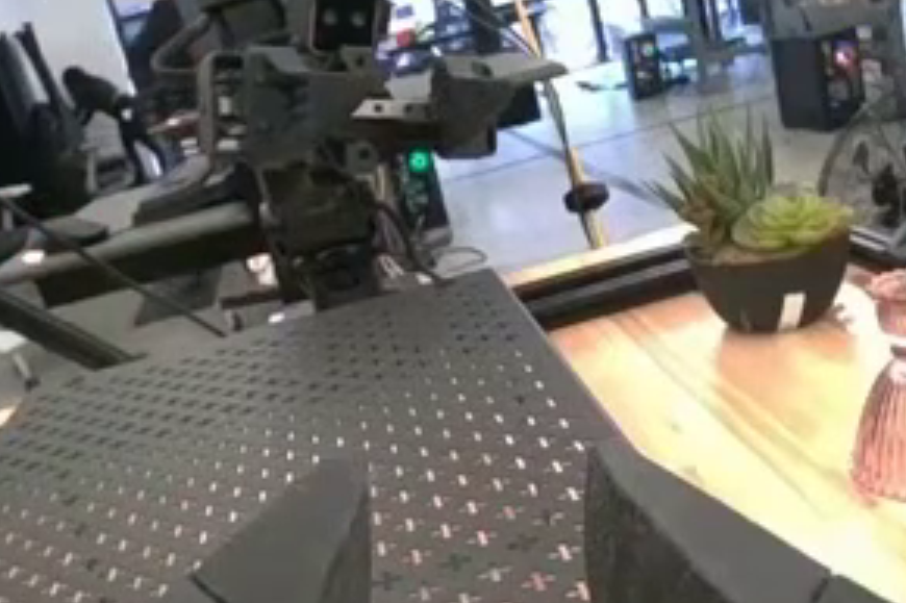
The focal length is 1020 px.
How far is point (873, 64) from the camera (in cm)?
478.8
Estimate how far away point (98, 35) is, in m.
5.471
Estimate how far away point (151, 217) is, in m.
1.412
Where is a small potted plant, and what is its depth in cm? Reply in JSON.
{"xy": [766, 245], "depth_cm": 64.0}
